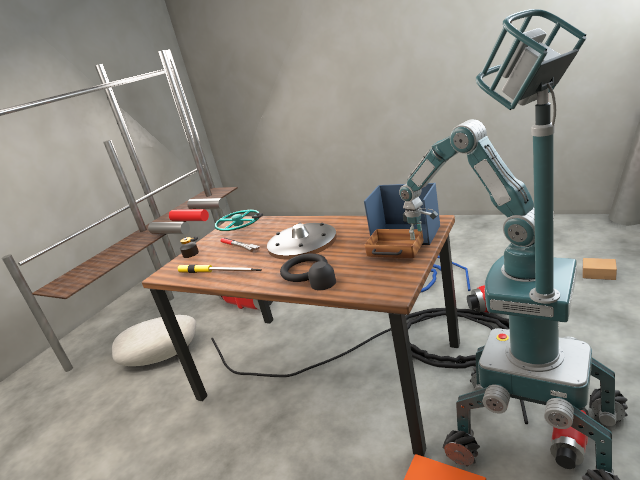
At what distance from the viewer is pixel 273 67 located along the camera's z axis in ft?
14.071

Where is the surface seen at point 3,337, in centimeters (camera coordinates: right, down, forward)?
(-223.7, 68.9, 326.4)

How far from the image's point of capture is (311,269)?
189.6 cm

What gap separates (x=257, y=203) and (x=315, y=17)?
203.8 cm

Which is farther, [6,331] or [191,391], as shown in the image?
[6,331]

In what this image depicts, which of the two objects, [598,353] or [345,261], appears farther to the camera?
[598,353]

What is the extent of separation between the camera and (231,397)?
8.578 feet

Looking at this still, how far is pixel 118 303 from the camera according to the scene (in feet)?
13.062

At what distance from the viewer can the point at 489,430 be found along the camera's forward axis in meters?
2.067

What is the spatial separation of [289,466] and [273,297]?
81.3 cm

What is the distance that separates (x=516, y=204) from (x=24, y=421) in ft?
9.903

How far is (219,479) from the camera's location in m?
2.132

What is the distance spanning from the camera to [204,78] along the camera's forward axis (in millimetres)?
4685

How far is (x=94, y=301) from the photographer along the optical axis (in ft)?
12.726

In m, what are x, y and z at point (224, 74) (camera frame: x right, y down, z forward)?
(-0.943, -1.634, 4.559)

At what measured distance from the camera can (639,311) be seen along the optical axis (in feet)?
8.373

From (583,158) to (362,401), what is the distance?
255.3 centimetres

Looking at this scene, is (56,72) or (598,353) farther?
(56,72)

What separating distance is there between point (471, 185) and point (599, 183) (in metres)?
0.946

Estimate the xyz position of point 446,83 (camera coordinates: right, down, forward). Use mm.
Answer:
(1009, -1249, 3685)

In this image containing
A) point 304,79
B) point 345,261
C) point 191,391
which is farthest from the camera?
point 304,79

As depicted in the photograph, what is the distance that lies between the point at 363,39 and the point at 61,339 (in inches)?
134.46

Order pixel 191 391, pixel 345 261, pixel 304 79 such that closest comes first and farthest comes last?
pixel 345 261 < pixel 191 391 < pixel 304 79
